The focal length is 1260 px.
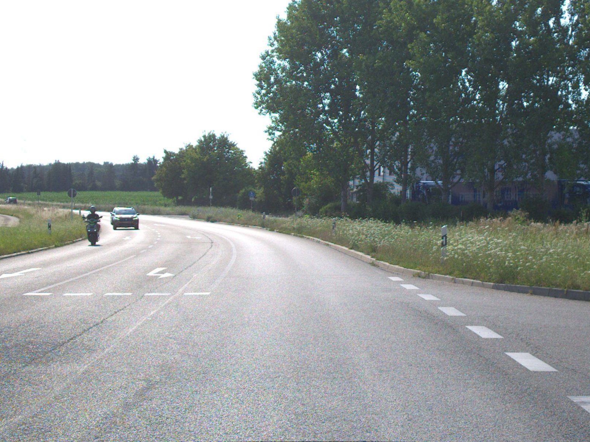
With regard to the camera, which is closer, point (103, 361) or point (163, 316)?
point (103, 361)

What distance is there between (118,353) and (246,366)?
1.80 meters

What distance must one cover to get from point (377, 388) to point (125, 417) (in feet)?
8.03

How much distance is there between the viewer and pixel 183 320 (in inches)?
681

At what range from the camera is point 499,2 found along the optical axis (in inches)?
2983

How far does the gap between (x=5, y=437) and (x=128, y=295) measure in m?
14.1

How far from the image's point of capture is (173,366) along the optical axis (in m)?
12.2

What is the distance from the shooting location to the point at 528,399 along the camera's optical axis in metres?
10.1

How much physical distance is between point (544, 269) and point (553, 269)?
0.21 metres

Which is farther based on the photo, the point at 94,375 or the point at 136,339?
the point at 136,339

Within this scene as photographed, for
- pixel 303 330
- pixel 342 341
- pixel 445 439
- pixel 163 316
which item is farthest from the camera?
pixel 163 316

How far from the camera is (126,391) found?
10660mm

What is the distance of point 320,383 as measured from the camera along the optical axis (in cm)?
1107

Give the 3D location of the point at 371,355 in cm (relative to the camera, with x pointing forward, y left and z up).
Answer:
(1319, -79, -140)

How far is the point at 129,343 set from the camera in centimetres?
1447

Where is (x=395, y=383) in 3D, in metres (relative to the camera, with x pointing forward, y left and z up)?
(11.14, -0.89, -1.42)

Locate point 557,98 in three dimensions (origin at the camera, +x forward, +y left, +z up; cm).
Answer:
(7429, -1545, 717)

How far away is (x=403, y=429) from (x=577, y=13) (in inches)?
2801

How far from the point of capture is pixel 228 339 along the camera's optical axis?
15.0m

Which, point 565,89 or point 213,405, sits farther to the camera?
point 565,89

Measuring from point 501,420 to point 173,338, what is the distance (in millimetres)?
6488

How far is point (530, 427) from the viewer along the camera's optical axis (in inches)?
349

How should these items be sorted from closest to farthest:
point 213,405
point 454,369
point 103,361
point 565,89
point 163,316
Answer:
point 213,405, point 454,369, point 103,361, point 163,316, point 565,89
